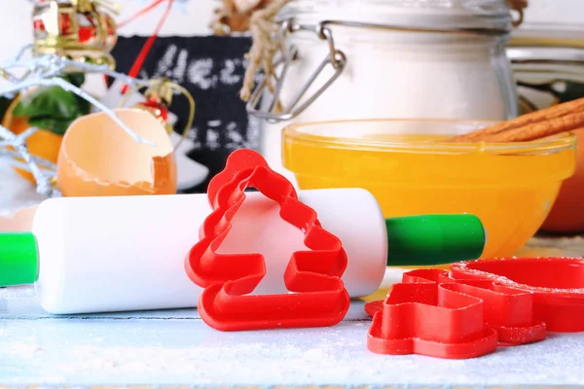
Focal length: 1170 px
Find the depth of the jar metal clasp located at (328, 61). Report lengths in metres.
0.458 metres
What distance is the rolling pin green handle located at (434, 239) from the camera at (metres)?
0.368 metres
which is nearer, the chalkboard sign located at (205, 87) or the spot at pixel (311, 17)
The spot at pixel (311, 17)
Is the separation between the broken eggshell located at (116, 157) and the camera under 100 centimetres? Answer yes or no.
Yes
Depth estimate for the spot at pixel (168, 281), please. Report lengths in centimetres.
34.8 centimetres
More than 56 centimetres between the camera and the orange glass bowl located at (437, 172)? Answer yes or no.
No
